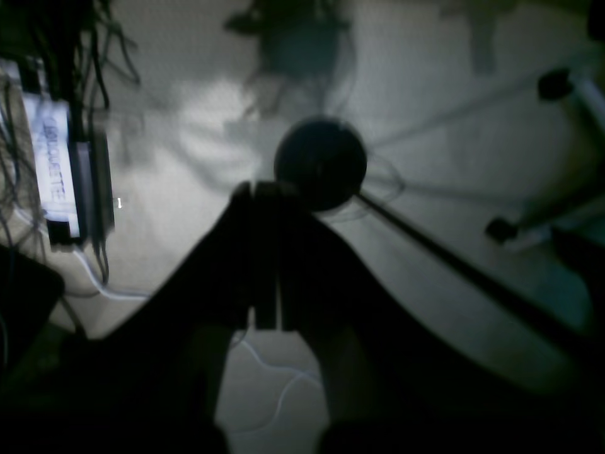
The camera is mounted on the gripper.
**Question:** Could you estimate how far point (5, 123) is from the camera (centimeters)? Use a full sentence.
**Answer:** From the viewpoint of this photo, point (5, 123) is 60.2 centimeters away.

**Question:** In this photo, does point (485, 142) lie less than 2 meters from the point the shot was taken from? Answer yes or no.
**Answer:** yes

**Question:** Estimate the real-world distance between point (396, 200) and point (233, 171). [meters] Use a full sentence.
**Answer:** The distance of point (396, 200) from point (233, 171) is about 0.402 meters.

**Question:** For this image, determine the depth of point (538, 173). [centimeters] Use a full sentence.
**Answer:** The distance from the camera to point (538, 173) is 93.4 centimeters.

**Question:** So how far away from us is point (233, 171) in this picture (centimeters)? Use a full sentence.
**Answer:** Point (233, 171) lies at roughly 75.4 centimeters from the camera.

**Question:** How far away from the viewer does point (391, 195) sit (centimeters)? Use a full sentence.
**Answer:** From where the picture was taken, point (391, 195) is about 86.0 centimeters away.

